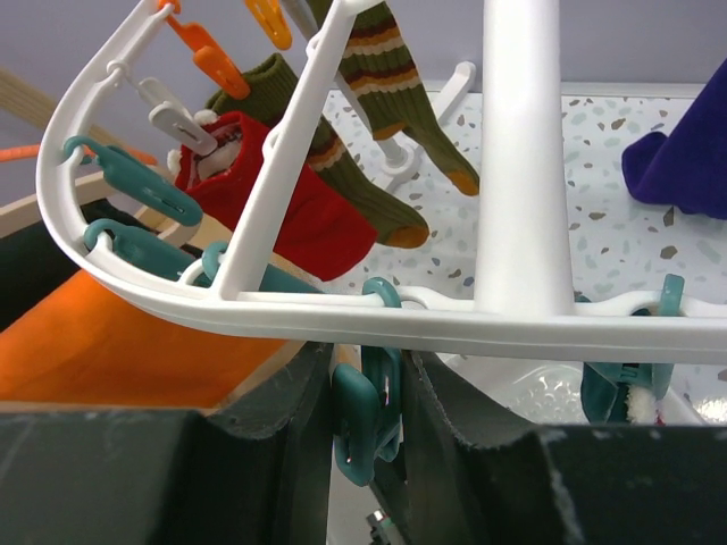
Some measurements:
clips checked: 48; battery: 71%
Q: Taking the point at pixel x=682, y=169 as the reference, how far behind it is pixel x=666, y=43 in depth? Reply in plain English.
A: by 7.7 centimeters
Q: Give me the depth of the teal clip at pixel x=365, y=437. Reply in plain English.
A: Approximately 11.8 centimeters.
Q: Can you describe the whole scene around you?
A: A white rack with clips fills much of my view, and my dark gripper fingers are at the bottom around a teal clip. Green striped socks and a red cloth item with a pale fluffy trim are on the left and in the middle, and something purple is at the right. Behind them are a pale speckled surface and a plain greyish wall.
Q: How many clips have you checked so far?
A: I have checked 48 clips so far.
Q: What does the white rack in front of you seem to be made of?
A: It seems to be made of plastic.
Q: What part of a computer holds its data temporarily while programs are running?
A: RAM, its main memory
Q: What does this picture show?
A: It shows a close-up of a white hanging rack with teal, orange and white clips, with striped socks and other cloth items around it and a dark gripper at the bottom.
